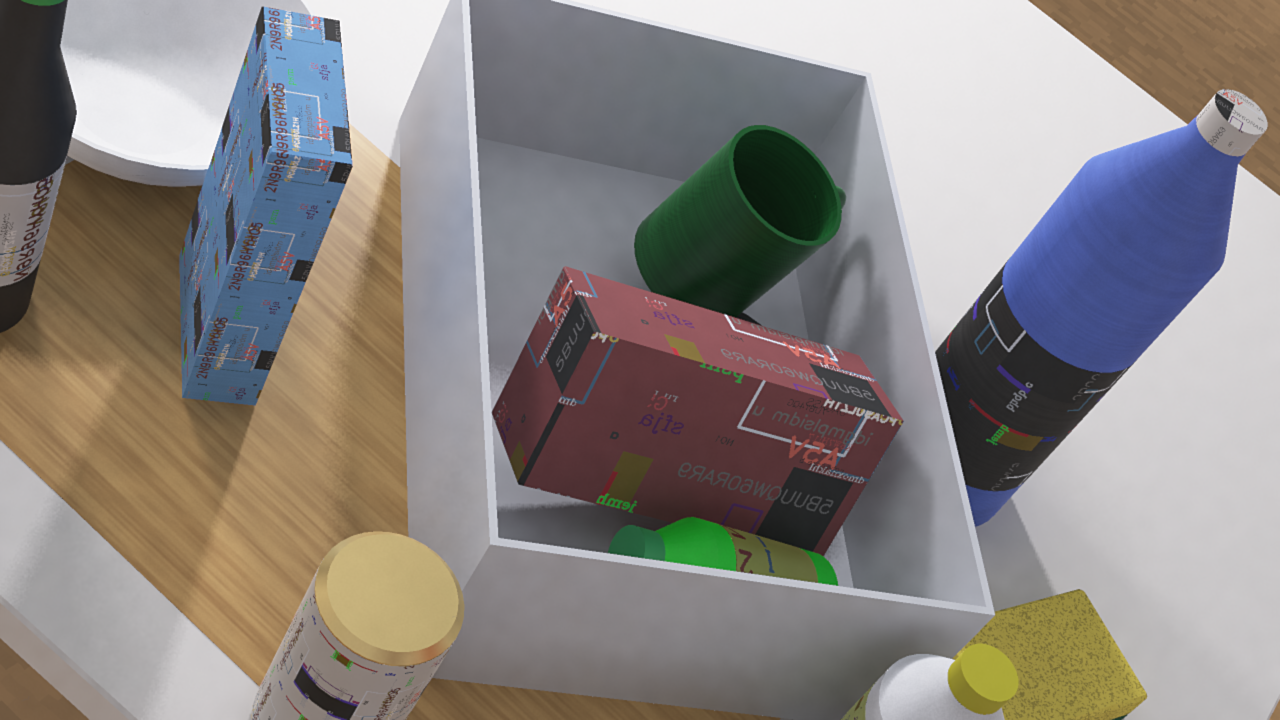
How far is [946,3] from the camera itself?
1.51 m

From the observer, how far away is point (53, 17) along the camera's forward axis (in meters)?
0.87

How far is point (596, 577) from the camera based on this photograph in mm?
921

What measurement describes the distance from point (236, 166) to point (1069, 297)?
427mm

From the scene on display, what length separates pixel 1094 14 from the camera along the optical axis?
3.28m

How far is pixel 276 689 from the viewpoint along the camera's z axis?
0.89m

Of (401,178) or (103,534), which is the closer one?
(103,534)

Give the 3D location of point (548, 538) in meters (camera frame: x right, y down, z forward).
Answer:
(-0.048, 0.094, 1.055)

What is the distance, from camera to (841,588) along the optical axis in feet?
3.13

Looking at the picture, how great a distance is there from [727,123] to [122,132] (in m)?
0.36

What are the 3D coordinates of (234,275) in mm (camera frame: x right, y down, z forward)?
(-193, -40, 954)

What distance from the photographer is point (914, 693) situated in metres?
0.94

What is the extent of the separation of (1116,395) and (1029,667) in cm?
27.4

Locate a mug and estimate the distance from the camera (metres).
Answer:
[725,232], 1.097 metres

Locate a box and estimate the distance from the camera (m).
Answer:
[691, 414], 1.010 m

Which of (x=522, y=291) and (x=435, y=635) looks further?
(x=522, y=291)

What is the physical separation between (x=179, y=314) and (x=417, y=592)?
0.906ft

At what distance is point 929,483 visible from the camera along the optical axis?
3.460 feet

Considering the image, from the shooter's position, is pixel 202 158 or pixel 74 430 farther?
pixel 202 158
